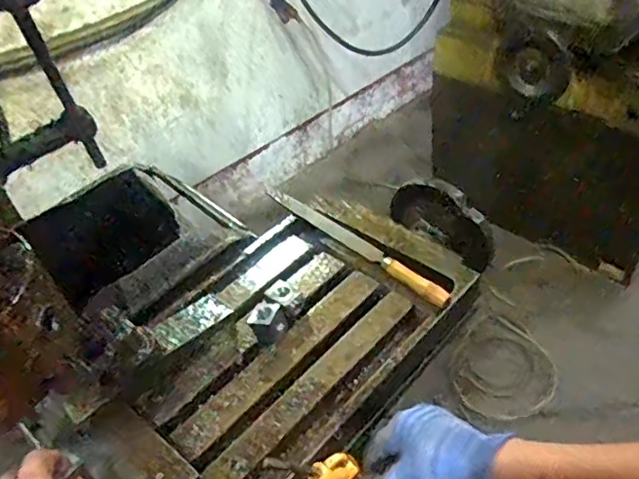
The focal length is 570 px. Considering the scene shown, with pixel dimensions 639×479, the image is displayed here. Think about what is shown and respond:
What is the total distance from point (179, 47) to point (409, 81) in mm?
1208

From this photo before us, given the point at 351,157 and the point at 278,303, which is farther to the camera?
the point at 351,157

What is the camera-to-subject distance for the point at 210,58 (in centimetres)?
180.6

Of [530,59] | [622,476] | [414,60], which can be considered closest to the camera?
[622,476]

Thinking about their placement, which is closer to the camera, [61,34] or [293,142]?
[61,34]

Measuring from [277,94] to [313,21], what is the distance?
298 millimetres

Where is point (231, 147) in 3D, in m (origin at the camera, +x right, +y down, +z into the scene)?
(-0.302, -0.318, 1.994)

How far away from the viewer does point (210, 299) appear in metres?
0.576

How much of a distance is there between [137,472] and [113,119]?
4.632 ft

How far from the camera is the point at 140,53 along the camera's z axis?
1638mm

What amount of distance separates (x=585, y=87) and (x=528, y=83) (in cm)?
11.7

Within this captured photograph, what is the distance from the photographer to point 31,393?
0.482 meters

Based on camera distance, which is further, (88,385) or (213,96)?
(213,96)

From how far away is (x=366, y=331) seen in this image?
1.820ft

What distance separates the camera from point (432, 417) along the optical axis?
0.464 m

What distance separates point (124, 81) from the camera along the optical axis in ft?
5.361

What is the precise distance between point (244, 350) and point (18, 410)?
191mm

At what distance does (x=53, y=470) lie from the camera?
0.399 m

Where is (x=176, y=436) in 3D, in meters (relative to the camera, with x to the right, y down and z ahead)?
(-0.123, 0.170, 0.498)

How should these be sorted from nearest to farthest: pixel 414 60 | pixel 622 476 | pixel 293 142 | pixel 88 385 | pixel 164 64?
1. pixel 622 476
2. pixel 88 385
3. pixel 164 64
4. pixel 293 142
5. pixel 414 60

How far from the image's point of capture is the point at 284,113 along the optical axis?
2.129 metres

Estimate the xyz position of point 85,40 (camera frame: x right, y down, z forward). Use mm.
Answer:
(-595, -509, 1507)

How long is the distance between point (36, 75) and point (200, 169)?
24.94 inches
